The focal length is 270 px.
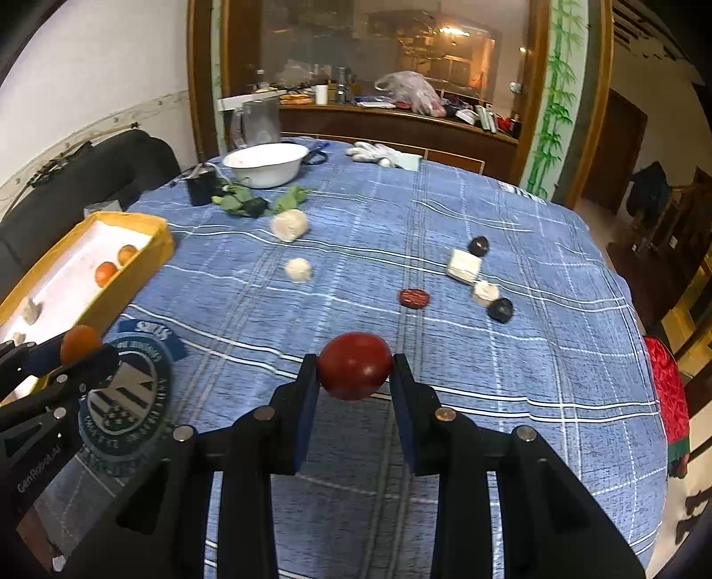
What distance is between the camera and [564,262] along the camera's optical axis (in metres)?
0.291

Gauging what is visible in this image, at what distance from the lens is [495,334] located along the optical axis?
216 millimetres

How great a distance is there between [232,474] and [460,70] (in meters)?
1.085

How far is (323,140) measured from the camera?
58.7 cm

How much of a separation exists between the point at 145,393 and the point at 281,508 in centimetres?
13.1

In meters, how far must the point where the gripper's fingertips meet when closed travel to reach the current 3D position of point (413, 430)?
0.062

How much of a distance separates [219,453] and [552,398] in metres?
0.229

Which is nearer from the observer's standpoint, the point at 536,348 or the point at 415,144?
the point at 536,348

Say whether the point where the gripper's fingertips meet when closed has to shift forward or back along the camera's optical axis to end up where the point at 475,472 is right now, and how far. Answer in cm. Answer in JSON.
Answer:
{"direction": "back", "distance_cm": 7.9}

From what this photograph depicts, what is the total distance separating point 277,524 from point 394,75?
1.021m

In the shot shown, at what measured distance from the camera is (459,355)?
0.200 meters

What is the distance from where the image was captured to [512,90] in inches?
23.89

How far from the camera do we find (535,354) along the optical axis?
0.199m

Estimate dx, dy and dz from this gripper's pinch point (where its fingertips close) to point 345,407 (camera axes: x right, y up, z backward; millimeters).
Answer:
(-6, -37, -39)

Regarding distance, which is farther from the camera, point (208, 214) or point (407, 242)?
point (208, 214)

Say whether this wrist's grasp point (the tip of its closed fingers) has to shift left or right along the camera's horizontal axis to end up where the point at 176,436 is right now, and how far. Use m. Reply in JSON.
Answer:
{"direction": "left", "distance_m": 0.051}

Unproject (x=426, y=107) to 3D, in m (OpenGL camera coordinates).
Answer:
(0.219, 0.555, -0.658)

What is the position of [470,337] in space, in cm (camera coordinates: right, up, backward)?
(9.9, -3.6, -21.2)

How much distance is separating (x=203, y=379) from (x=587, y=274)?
0.444 meters

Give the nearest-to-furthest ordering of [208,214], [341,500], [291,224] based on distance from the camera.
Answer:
[341,500] → [291,224] → [208,214]

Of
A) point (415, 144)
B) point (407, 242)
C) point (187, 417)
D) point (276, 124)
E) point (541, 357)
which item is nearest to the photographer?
point (187, 417)

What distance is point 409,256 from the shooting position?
11.21 inches

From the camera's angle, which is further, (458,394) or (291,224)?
(291,224)

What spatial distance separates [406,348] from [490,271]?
0.493 ft

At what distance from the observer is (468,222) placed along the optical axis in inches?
13.72

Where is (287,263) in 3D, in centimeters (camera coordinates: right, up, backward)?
(-5.9, 2.8, -24.4)

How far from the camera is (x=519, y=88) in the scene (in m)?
0.584
